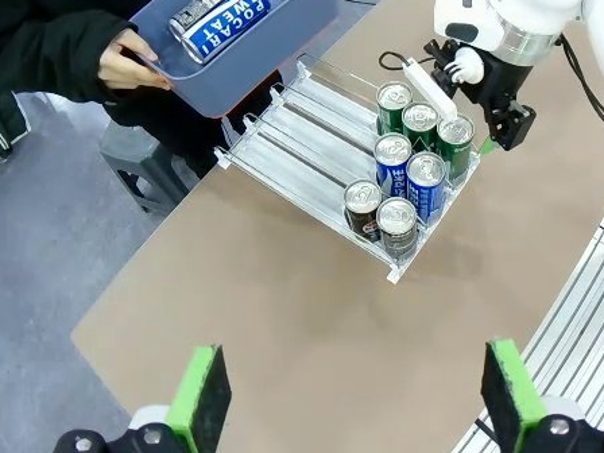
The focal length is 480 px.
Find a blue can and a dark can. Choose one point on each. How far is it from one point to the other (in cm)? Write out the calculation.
Blue can: pixel (236, 15), depth ≈ 63.1 cm
Dark can: pixel (398, 217), depth ≈ 62.2 cm
Offset across the image ≈ 35.7 cm
Depth offset = 63.1 - 62.2 = 0.9 cm
Straight-line distance = sqrt(offset across the image^2 + depth offset^2) = sqrt(35.7^2 + 0.9^2) = 35.7 cm
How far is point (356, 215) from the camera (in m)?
0.644
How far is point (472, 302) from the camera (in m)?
0.688
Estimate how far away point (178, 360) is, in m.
0.696
